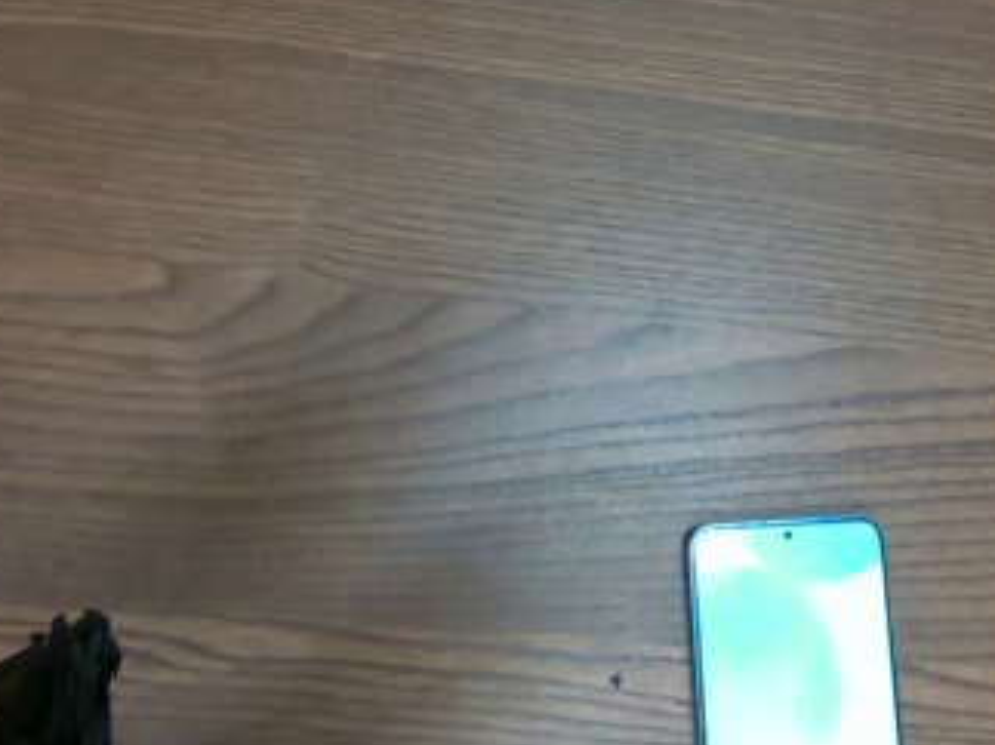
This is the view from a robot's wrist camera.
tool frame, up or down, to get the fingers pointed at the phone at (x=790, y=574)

down

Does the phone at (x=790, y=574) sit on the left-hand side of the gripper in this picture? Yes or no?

No

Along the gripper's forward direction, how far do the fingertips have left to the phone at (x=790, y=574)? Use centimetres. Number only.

22.3

